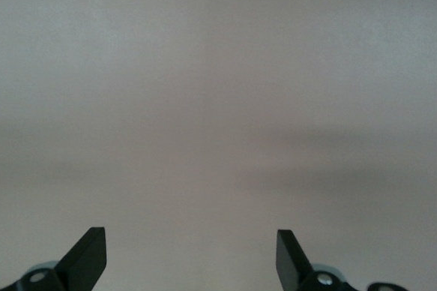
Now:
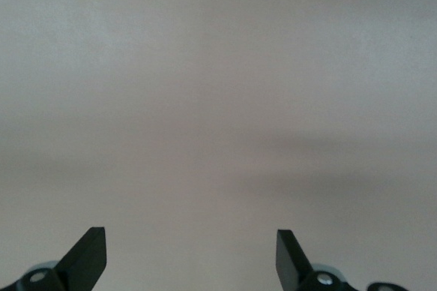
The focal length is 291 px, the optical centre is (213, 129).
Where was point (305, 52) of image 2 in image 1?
[313, 44]
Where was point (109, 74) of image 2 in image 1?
[112, 73]
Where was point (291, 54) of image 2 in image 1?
[298, 47]
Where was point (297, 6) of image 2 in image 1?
out of view
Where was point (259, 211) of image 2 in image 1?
[268, 209]
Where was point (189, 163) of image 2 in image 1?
[195, 161]
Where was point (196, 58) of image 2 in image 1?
[200, 54]
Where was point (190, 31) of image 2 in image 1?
[193, 26]
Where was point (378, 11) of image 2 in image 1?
out of view
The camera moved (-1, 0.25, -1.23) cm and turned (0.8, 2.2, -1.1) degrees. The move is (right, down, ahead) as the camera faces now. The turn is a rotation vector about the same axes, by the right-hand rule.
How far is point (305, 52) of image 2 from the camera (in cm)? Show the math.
In image 1: (313, 44)
Lens distortion: small
Corrected for the turn = (313, 44) rotated by (-0.8, -2.2, 1.1) degrees = (302, 51)
Parallax in x = 302 - 305 = -3 px, too small to triangulate
Depth by eye: about 52.4 cm
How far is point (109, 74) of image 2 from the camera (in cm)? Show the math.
In image 1: (112, 73)
Lens distortion: small
Corrected for the turn = (112, 73) rotated by (-0.8, -2.2, 1.1) degrees = (101, 74)
Parallax in x = 101 - 109 = -8 px, too small to triangulate
Depth by eye: about 52.7 cm
